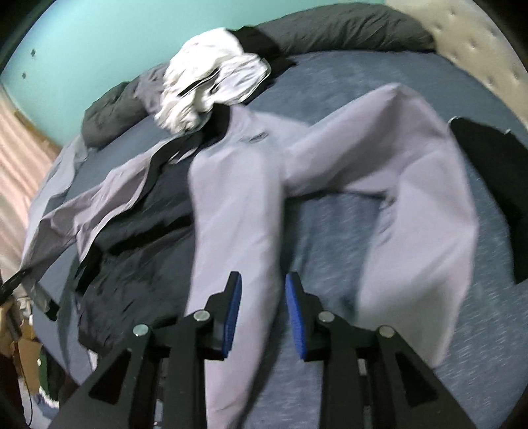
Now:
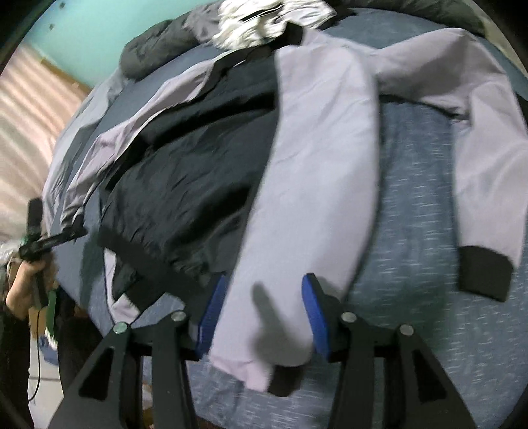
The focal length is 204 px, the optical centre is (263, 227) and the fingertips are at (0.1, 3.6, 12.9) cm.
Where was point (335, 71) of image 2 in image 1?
[241, 189]
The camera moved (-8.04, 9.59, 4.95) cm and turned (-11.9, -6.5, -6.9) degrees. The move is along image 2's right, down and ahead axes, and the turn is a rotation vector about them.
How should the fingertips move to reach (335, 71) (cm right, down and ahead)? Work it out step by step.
Match in image 1: (241, 189)
Lens distortion: too large to triangulate
Depth by eye: about 18.5 cm
Right of the camera: about 8.9 cm
Down from the camera: about -19.4 cm
From the fingertips = (right, down, depth) - fingertips = (8.9, -19.4, 18.5) - (0.1, 3.6, 12.9) = (8.8, -23.0, 5.6) cm
Would the fingertips close on that exact spot? no
